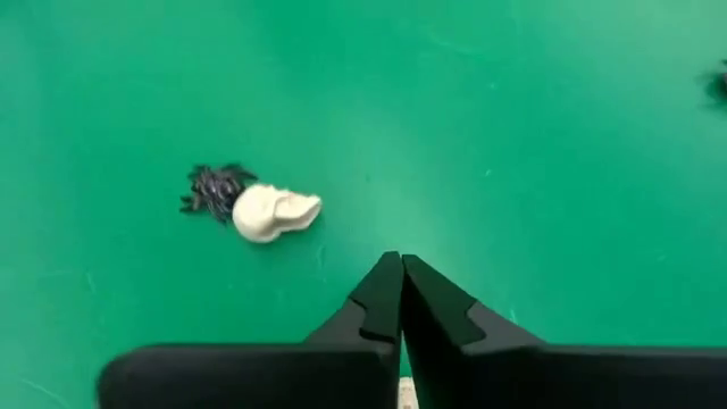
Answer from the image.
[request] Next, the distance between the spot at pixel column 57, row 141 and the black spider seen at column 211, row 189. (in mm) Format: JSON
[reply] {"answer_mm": 79}
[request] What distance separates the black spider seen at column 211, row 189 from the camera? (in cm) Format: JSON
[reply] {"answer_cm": 16.1}
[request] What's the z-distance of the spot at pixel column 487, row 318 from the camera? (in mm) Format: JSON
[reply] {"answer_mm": 66}
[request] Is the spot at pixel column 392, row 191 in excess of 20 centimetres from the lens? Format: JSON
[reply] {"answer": false}
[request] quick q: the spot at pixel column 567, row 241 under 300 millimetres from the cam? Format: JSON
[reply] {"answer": true}
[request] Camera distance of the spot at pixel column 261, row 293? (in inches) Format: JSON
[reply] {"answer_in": 5.7}
